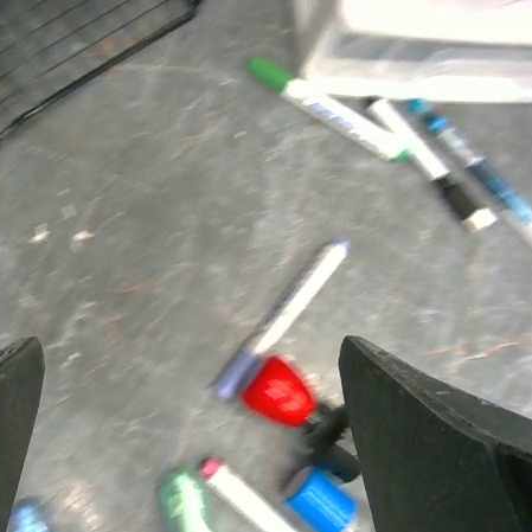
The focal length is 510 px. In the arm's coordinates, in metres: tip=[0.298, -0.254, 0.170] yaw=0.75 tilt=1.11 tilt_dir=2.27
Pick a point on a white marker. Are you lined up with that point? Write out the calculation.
White marker: at (229, 486)
Going straight down, the gripper lands at: (167, 377)
Offset right in the image ≈ 0.035 m
Offset up in the image ≈ -0.061 m
Image right, in the arm's axes = (cos(yaw), sin(yaw)) = (cos(0.75), sin(0.75)) = (0.732, 0.682)
Image up, in the arm's axes = (-sin(yaw), cos(yaw)) = (-0.682, 0.732)
Move = offset right * image right + offset up * image up = 0.035 * (0.732, 0.682) + (-0.061) * (-0.682, 0.732) = (0.067, -0.021) m
Goal = tip + move = (0.298, -0.254) + (0.067, -0.021) = (0.365, -0.275) m
Distance to move = sqrt(0.067^2 + (-0.021)^2) = 0.070 m
Lined up (within 0.02 m)? 0.070 >= 0.02, so no
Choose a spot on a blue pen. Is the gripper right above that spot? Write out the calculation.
Blue pen: at (526, 219)
Going straight down, the gripper lands at: (167, 377)
Offset right in the image ≈ 0.247 m
Offset up in the image ≈ 0.105 m
Image right, in the arm's axes = (cos(yaw), sin(yaw)) = (cos(0.75), sin(0.75)) = (0.732, 0.682)
Image up, in the arm's axes = (-sin(yaw), cos(yaw)) = (-0.682, 0.732)
Move = offset right * image right + offset up * image up = 0.247 * (0.732, 0.682) + 0.105 * (-0.682, 0.732) = (0.109, 0.245) m
Goal = tip + move = (0.298, -0.254) + (0.109, 0.245) = (0.407, -0.009) m
Distance to move = sqrt(0.109^2 + 0.245^2) = 0.268 m
Lined up (within 0.02 m)? 0.268 >= 0.02, so no
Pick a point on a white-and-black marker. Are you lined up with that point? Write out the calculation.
White-and-black marker: at (476, 218)
Going straight down, the gripper lands at: (167, 377)
Offset right in the image ≈ 0.206 m
Offset up in the image ≈ 0.102 m
Image right, in the arm's axes = (cos(yaw), sin(yaw)) = (cos(0.75), sin(0.75)) = (0.732, 0.682)
Image up, in the arm's axes = (-sin(yaw), cos(yaw)) = (-0.682, 0.732)
Move = offset right * image right + offset up * image up = 0.206 * (0.732, 0.682) + 0.102 * (-0.682, 0.732) = (0.081, 0.215) m
Goal = tip + move = (0.298, -0.254) + (0.081, 0.215) = (0.379, -0.039) m
Distance to move = sqrt(0.081^2 + 0.215^2) = 0.230 m
Lined up (within 0.02 m)? 0.230 >= 0.02, so no
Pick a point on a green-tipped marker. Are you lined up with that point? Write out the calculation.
Green-tipped marker: at (295, 89)
Going straight down, the gripper lands at: (167, 377)
Offset right in the image ≈ 0.085 m
Offset up in the image ≈ 0.188 m
Image right, in the arm's axes = (cos(yaw), sin(yaw)) = (cos(0.75), sin(0.75)) = (0.732, 0.682)
Image up, in the arm's axes = (-sin(yaw), cos(yaw)) = (-0.682, 0.732)
Move = offset right * image right + offset up * image up = 0.085 * (0.732, 0.682) + 0.188 * (-0.682, 0.732) = (-0.066, 0.196) m
Goal = tip + move = (0.298, -0.254) + (-0.066, 0.196) = (0.232, -0.058) m
Distance to move = sqrt((-0.066)^2 + 0.196^2) = 0.207 m
Lined up (within 0.02 m)? 0.207 >= 0.02, so no
